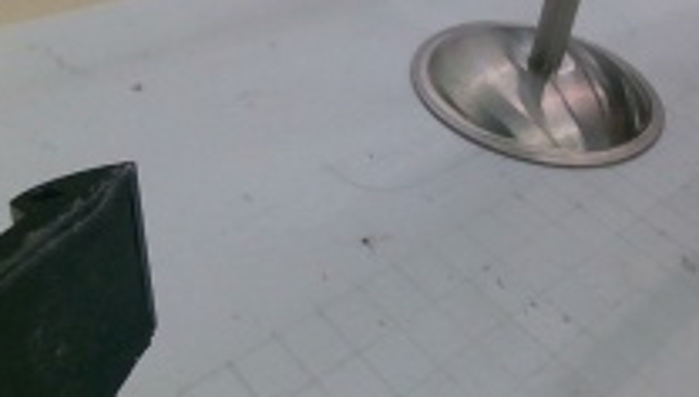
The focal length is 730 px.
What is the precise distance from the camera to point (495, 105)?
39.6cm

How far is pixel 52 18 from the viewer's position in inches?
17.08

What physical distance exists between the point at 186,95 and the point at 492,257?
0.18 meters

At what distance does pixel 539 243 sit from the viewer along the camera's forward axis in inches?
12.80

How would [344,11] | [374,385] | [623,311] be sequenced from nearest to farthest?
1. [374,385]
2. [623,311]
3. [344,11]

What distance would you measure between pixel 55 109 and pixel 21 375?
1.086 ft

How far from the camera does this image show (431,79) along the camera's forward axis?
41.2 cm

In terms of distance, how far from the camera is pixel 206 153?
1.161 ft

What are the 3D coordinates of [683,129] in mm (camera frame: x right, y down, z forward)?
(194, -40, 404)

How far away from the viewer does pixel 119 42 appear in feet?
1.38

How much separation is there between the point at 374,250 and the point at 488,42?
0.19m

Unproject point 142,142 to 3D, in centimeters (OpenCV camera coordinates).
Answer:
(-9.6, -2.7, 35.6)

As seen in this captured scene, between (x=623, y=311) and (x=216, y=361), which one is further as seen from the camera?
(x=623, y=311)

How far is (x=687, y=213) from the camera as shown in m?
0.35

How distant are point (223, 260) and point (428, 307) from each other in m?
0.09

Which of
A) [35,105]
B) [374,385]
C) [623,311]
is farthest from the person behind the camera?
[35,105]

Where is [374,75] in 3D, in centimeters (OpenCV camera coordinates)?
(1.5, -7.1, 41.7)

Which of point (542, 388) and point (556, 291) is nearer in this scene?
point (542, 388)

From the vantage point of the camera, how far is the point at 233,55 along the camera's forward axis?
0.42 metres

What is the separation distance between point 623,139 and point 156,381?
26.4 centimetres

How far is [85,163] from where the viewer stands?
34.2 centimetres

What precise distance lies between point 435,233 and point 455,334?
2.19 inches

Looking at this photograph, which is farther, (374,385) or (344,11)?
(344,11)
